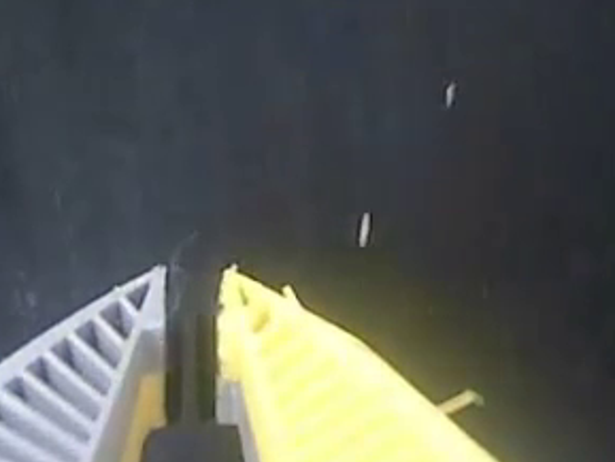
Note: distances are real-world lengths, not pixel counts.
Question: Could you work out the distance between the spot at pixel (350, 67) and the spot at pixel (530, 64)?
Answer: Approx. 1.1 inches.

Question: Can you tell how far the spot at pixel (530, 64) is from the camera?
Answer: Approx. 5.9 inches.

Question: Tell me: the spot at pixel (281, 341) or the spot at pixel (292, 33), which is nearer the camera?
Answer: The spot at pixel (281, 341).

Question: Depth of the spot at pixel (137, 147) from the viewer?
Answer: Approx. 5.8 inches.

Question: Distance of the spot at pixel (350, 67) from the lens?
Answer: Approx. 5.9 inches.

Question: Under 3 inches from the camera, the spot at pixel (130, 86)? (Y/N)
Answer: N.

